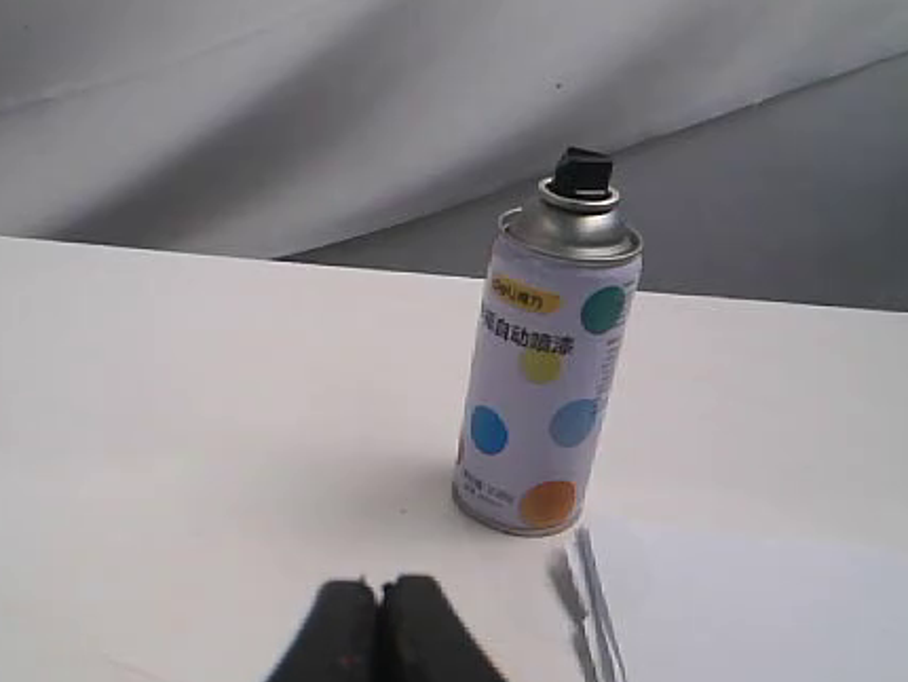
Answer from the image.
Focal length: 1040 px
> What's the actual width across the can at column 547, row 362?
approx. 5.9 cm
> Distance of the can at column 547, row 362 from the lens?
approx. 41.3 cm
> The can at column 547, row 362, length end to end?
approx. 16.3 cm
